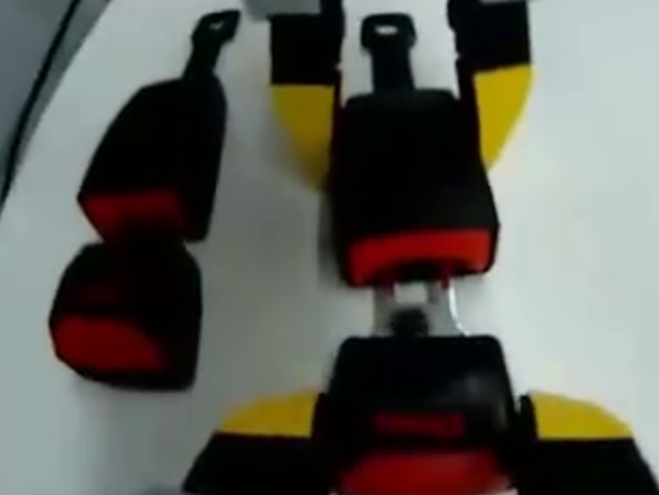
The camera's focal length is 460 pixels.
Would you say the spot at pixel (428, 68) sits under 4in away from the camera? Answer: no
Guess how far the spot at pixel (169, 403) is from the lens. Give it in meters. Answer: It's roughly 0.148m from the lens.
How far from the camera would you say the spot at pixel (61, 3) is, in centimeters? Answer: It's 25.6cm away.
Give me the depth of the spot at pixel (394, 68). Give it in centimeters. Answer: Looks like 19.2cm.
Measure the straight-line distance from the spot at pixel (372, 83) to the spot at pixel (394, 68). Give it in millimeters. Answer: It comes to 13mm.
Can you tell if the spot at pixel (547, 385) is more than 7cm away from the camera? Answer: yes
